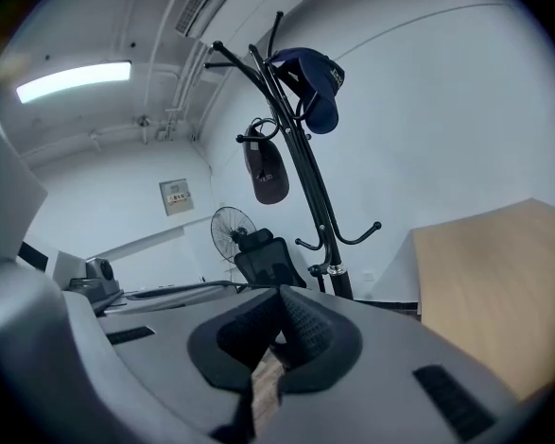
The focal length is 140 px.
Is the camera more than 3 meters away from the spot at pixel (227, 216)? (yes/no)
no
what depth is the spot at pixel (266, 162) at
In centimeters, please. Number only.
54.4
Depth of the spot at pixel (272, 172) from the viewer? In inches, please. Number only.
21.6
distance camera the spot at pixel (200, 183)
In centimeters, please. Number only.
234.1
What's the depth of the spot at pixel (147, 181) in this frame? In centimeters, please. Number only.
176.1
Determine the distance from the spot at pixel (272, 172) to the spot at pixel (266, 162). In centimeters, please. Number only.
4.8
